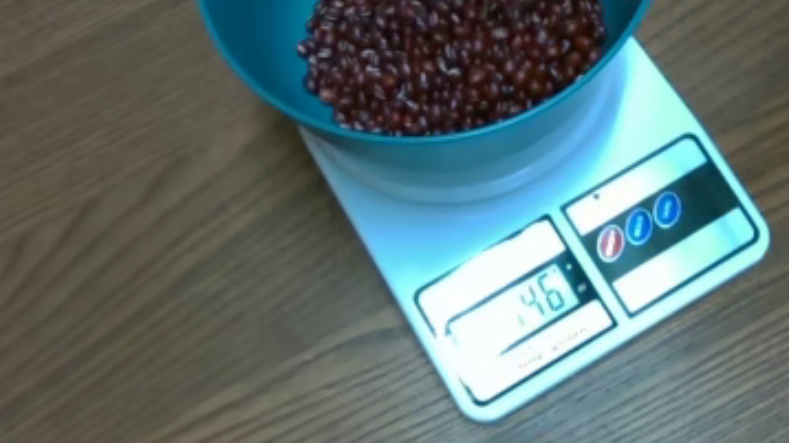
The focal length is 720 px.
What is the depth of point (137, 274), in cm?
33.9
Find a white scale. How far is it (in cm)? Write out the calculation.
Position in the image: (534, 269)
Endpoints: (388, 282), (687, 108)
Span in the image = √((687 - 388)² + (282 - 108)²) = 346 px
Real span ≈ 15.2 cm
Distance from the camera = focal length · real span / span in the image = 720 · 15.2 / 346 = 31.6 cm
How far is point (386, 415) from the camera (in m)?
0.313
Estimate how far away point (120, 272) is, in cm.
34.0
